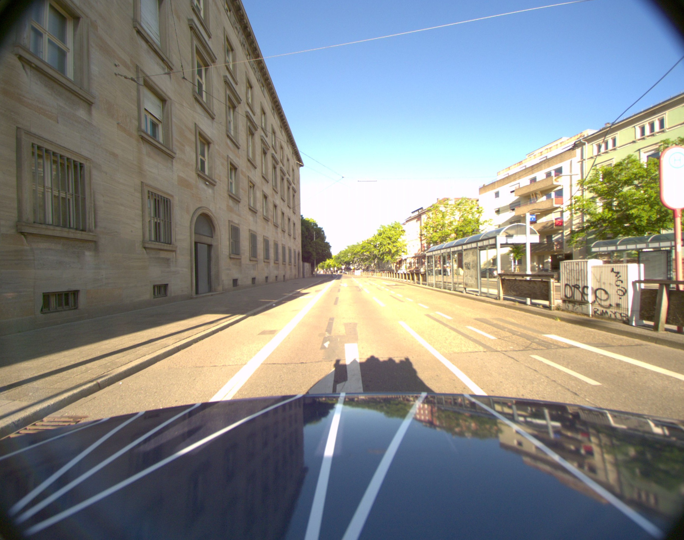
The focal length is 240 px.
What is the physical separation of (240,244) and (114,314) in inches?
387

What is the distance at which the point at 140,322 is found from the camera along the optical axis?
741cm

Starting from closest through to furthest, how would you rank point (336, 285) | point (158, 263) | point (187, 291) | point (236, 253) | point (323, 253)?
point (158, 263) → point (187, 291) → point (236, 253) → point (336, 285) → point (323, 253)

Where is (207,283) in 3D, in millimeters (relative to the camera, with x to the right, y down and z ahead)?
(-7720, 628, 13603)

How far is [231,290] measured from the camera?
15.7 metres

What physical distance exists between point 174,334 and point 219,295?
8.18m

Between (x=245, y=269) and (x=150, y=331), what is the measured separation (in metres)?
11.8

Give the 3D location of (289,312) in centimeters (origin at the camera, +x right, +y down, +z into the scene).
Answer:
(-218, 162, 970)

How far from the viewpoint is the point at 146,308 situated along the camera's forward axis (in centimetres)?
897

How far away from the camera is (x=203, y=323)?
7463 mm

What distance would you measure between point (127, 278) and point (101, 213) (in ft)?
7.18

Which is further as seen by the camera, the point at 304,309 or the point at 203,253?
the point at 203,253

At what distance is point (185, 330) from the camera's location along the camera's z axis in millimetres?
6645

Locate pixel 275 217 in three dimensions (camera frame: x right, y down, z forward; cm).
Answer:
(-761, -615, 2682)

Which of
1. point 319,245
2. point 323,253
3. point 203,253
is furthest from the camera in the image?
point 323,253

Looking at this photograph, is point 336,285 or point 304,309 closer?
point 304,309

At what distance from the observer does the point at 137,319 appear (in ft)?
25.3

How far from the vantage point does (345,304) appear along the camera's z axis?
1127 cm

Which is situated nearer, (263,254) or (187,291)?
(187,291)

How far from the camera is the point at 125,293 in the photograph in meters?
8.15

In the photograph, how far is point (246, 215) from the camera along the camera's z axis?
18207 millimetres

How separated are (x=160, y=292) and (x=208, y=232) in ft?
15.5

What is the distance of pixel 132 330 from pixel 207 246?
811 centimetres
